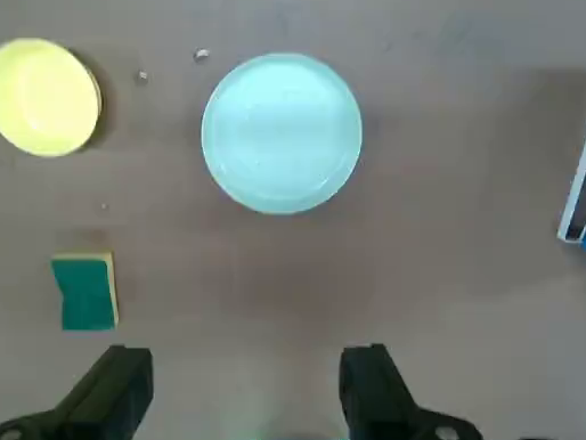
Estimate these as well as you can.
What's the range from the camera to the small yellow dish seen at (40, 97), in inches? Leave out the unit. 19.0
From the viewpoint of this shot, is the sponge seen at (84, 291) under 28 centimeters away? no
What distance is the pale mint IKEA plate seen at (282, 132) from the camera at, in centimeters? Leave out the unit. 51.7
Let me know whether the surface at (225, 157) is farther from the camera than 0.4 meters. yes
